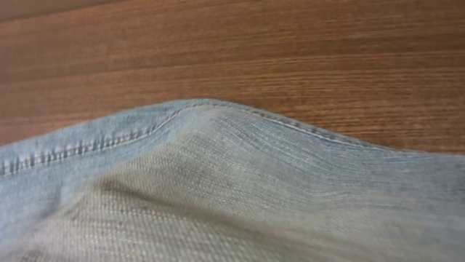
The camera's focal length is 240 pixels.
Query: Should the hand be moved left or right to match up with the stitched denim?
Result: Left
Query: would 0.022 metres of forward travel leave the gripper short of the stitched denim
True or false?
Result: True
